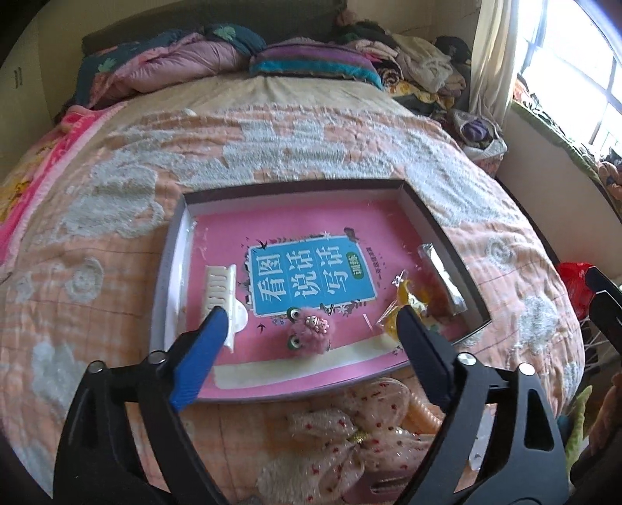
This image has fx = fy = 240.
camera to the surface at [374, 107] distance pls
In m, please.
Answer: approximately 0.659 m
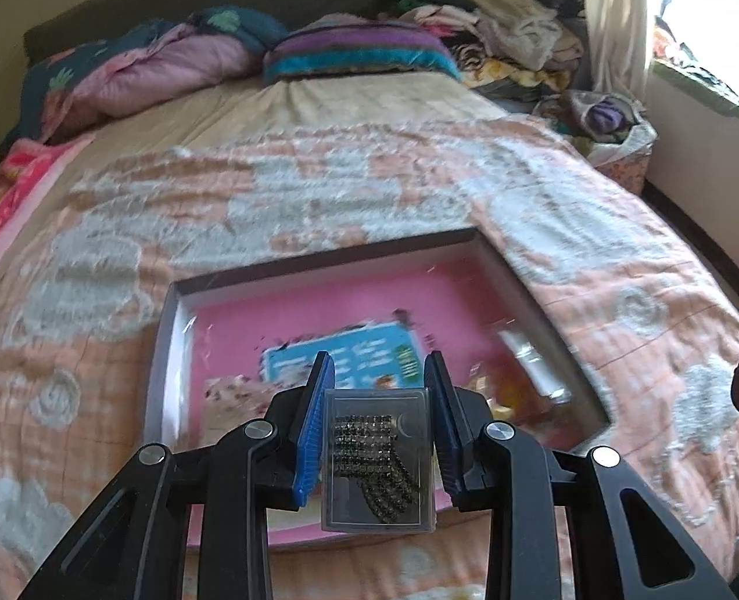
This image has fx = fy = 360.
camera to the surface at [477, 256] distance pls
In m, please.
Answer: approximately 0.342 m
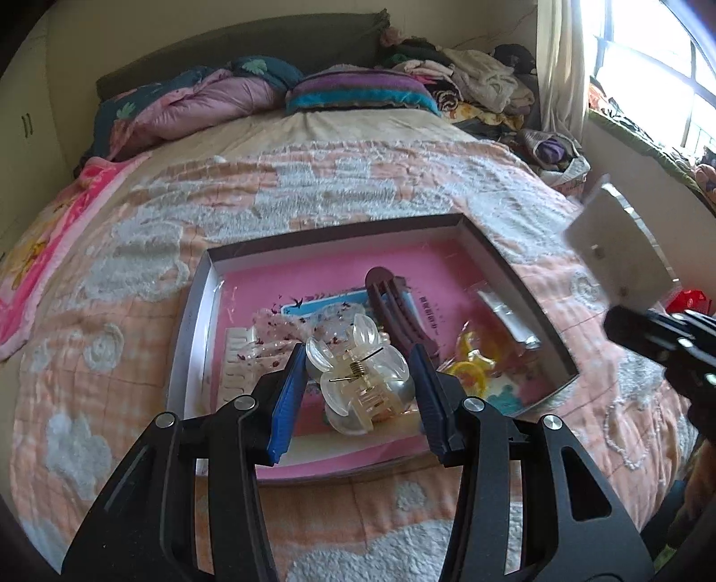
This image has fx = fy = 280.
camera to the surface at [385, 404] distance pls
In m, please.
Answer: approximately 0.091 m
